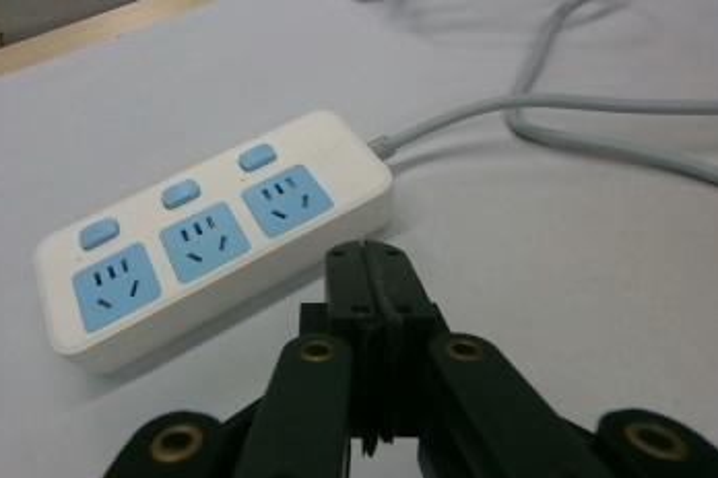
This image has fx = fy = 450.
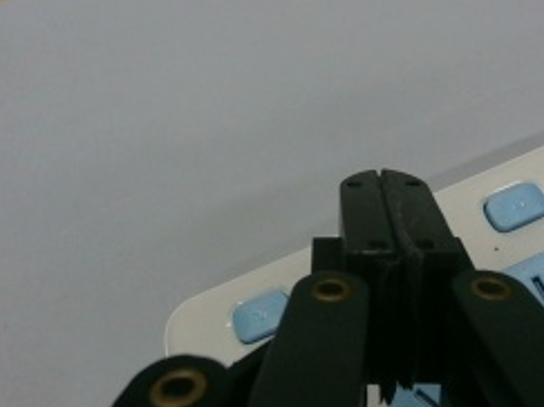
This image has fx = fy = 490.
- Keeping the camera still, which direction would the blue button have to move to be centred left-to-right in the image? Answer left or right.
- left
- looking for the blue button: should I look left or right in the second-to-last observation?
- left
